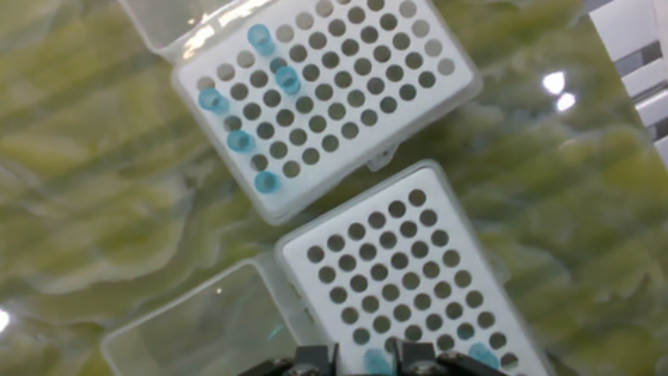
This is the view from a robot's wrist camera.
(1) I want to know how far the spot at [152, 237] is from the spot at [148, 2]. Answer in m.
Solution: Close to 0.12 m.
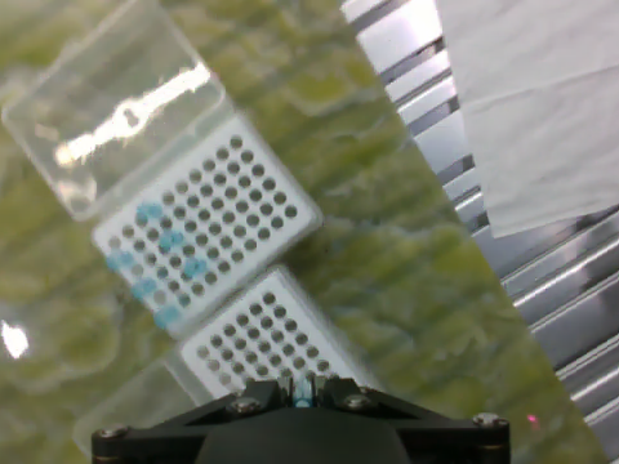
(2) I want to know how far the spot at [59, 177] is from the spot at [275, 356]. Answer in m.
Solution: Close to 0.20 m.
